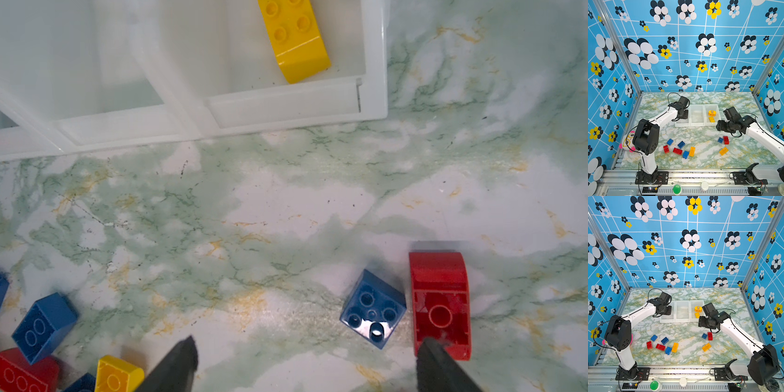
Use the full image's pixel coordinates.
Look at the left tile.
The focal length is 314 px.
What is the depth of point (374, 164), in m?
0.214
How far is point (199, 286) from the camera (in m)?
0.256
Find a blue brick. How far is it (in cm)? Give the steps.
Position in the image: (373, 308)
Edge pixels: (356, 333), (389, 285)
Size in the image = √((389 − 356)² + (333 − 285)²) = 58 px
Actual size ≈ 3.6 cm
Depth = focal length × actual size ÷ size in the image = 314 × 3.6 ÷ 58 = 19.5 cm
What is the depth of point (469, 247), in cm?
20.2
